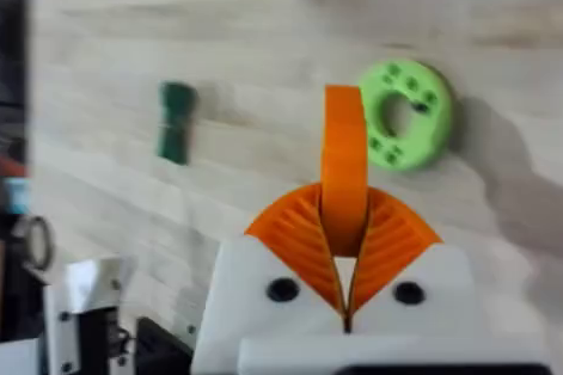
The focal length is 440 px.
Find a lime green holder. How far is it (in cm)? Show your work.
Location: (399, 77)
Edge pixels: (402, 60), (415, 168)
Size in pixels = √((415 − 402)² + (168 − 60)²) = 109 px
Actual size ≈ 8.7 cm
Depth = focal length × actual size ÷ size in pixels = 440 × 8.7 ÷ 109 = 35.1 cm
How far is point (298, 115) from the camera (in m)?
0.440
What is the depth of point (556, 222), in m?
0.303
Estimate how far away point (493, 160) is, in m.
0.328
